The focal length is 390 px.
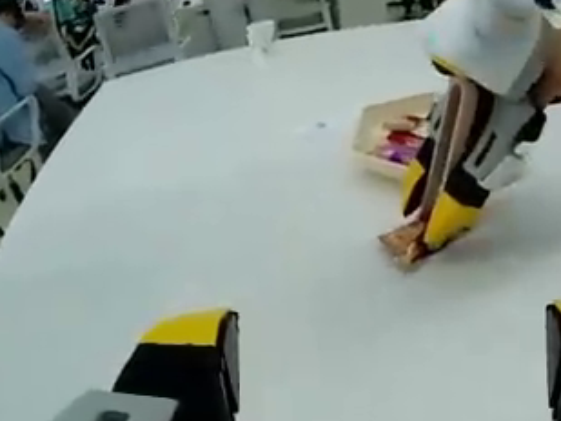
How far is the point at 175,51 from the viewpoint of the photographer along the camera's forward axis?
1946 mm

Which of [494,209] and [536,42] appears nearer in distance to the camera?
[536,42]

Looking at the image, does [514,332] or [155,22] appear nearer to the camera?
[514,332]

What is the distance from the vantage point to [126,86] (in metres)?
0.895

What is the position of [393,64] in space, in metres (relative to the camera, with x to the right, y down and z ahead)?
(0.216, -0.287, 0.694)

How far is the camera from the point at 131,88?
0.876 metres

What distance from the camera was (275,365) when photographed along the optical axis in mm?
257

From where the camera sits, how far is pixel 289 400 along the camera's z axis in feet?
0.768

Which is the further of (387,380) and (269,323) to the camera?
(269,323)

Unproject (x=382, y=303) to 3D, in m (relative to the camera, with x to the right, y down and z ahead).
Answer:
(0.073, 0.072, 0.279)

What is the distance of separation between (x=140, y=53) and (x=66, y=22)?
167.2 centimetres

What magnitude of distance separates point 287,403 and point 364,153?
277 mm

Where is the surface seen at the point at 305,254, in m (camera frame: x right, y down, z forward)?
(0.021, 0.039, 0.338)

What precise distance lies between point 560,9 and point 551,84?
1273 millimetres

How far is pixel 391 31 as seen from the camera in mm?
916

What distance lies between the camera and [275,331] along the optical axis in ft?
0.921

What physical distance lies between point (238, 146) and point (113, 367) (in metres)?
0.341

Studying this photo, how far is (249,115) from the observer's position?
60.1 centimetres

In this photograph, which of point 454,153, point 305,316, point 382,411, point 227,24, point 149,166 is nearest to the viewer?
point 382,411

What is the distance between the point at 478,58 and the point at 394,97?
0.395 metres

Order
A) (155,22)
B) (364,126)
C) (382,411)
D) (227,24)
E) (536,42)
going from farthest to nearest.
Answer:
(227,24), (155,22), (364,126), (382,411), (536,42)

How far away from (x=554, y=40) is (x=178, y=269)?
1.181ft

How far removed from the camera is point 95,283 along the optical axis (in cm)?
35.2
